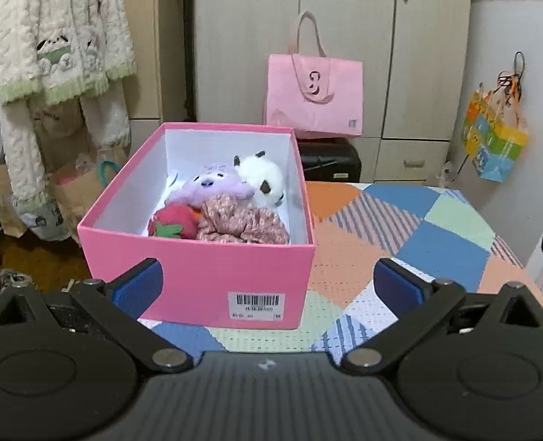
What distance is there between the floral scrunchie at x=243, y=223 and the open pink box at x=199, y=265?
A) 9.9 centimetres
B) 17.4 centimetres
A
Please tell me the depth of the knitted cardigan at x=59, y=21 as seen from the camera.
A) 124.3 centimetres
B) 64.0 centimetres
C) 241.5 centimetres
B
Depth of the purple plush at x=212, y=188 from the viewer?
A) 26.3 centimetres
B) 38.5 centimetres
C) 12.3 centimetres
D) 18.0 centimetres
B
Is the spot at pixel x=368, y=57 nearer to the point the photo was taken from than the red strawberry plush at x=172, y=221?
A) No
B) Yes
A
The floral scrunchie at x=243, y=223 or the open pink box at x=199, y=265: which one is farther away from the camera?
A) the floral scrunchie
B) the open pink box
A
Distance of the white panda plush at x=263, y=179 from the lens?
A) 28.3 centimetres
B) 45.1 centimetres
B
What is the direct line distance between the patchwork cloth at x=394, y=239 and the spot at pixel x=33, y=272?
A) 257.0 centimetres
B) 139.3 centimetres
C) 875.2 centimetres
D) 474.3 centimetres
B
